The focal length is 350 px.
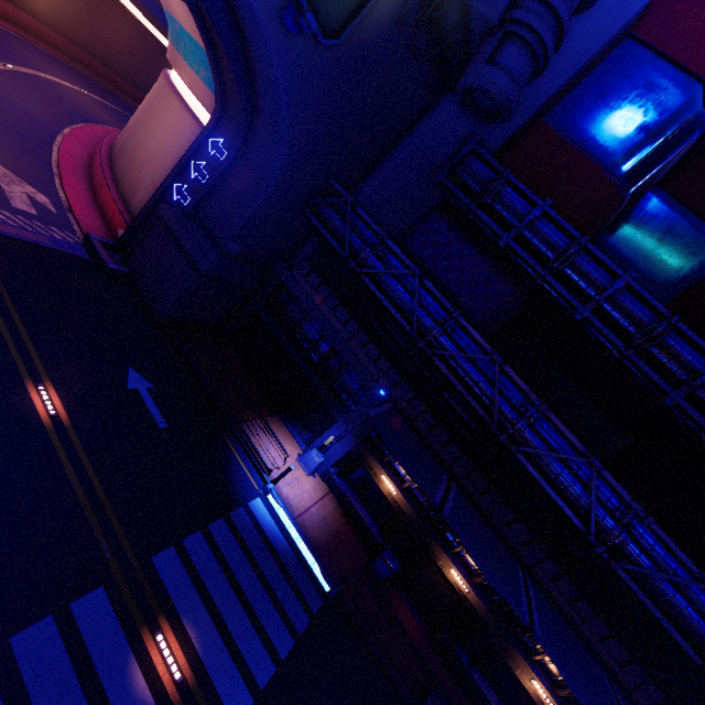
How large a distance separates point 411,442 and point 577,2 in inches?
733

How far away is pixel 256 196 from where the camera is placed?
16.0 m

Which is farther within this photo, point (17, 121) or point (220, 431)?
point (17, 121)

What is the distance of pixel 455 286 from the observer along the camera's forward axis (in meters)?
19.7

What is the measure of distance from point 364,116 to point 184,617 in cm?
1933

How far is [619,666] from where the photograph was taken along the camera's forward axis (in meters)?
13.7

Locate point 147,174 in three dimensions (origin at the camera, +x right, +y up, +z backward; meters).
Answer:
(-11.48, 9.94, -19.70)

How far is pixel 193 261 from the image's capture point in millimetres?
16547

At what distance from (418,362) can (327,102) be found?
1209 cm

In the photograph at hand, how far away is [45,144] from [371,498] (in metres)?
27.9

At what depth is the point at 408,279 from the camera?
663 inches

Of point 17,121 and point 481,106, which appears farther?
point 17,121

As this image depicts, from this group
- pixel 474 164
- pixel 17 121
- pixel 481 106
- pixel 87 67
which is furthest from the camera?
pixel 87 67

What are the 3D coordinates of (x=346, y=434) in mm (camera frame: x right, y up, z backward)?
(-308, -4169, -17906)

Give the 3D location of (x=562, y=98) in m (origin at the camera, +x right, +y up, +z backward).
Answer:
(11.32, 13.70, -19.02)

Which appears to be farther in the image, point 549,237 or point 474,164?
point 474,164

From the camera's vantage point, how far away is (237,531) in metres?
12.5

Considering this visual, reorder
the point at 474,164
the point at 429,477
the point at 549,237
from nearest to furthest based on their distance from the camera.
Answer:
1. the point at 429,477
2. the point at 549,237
3. the point at 474,164

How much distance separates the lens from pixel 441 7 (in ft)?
44.6

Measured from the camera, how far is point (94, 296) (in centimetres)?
1519

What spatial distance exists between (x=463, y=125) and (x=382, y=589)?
23025mm

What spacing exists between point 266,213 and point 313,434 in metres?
11.5

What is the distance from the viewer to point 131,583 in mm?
8992
